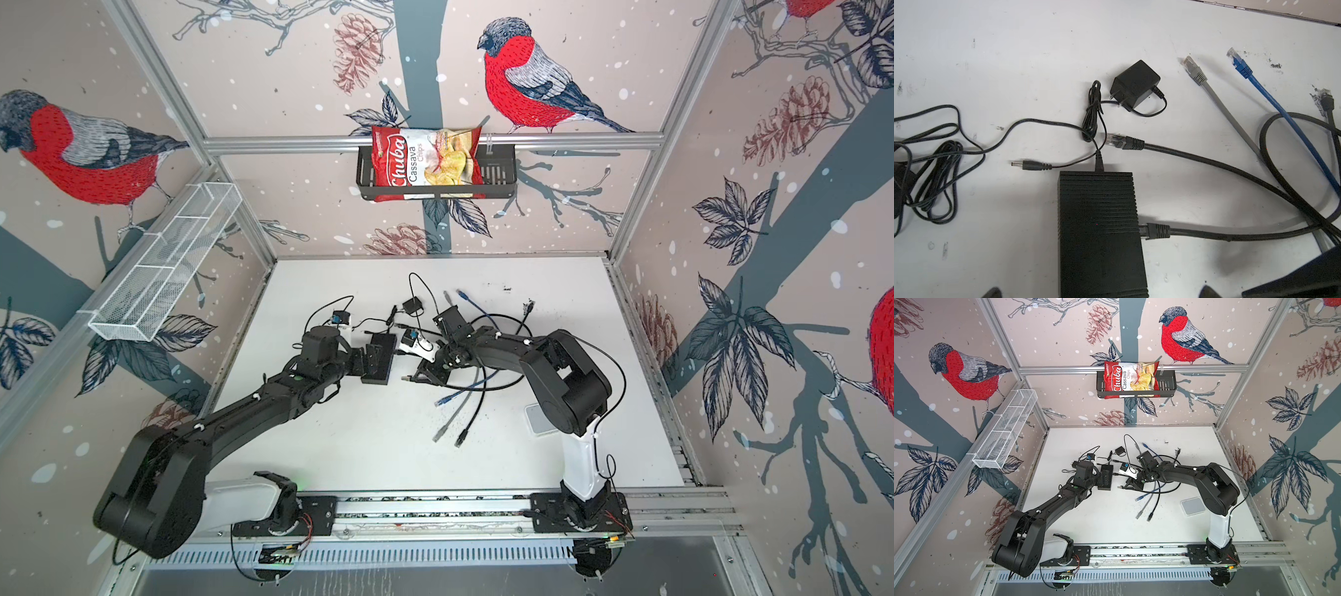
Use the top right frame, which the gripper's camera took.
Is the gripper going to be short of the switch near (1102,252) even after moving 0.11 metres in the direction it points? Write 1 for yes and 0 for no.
0
